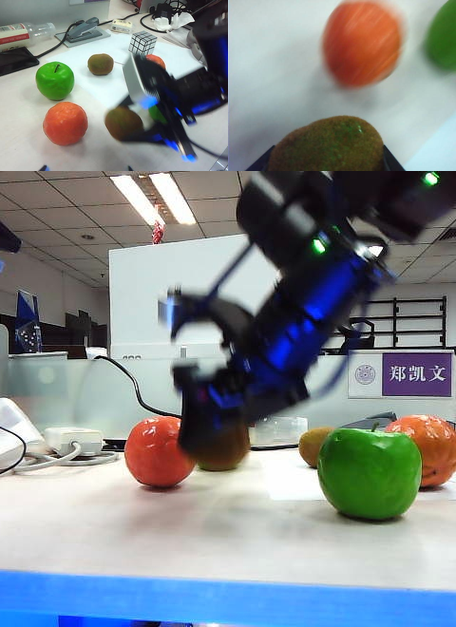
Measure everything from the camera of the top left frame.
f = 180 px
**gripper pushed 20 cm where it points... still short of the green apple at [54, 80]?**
yes

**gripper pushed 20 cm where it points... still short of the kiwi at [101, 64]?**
yes

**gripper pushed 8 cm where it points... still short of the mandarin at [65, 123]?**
yes

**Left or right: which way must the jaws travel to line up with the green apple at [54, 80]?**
left

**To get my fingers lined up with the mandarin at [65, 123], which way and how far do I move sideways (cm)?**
5.5 to the left

